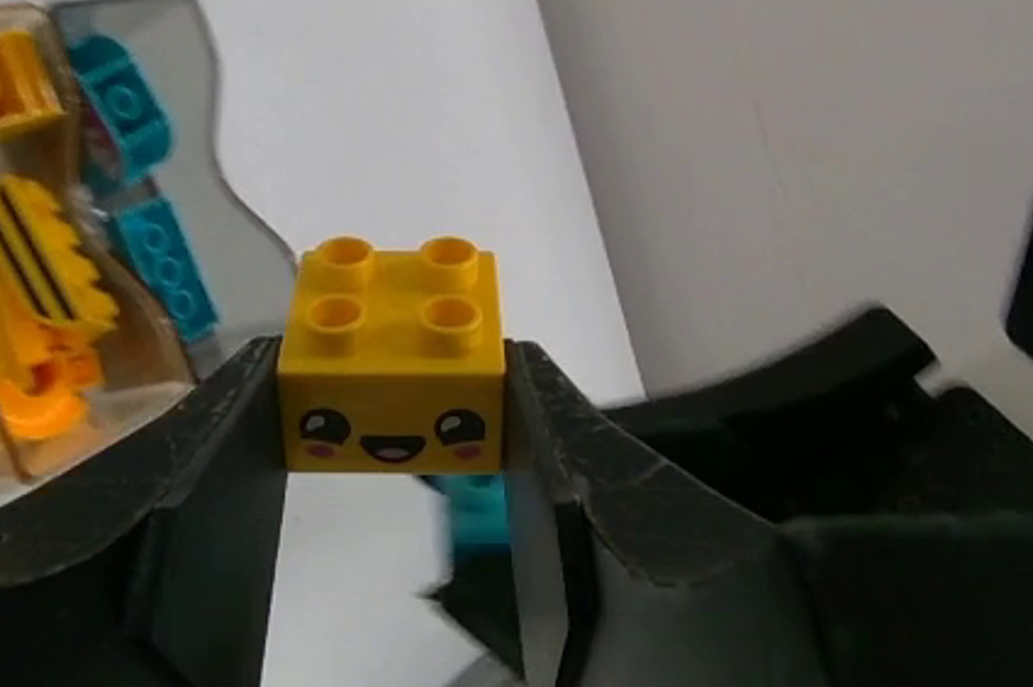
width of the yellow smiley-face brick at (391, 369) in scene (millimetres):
31
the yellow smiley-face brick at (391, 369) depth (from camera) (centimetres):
13
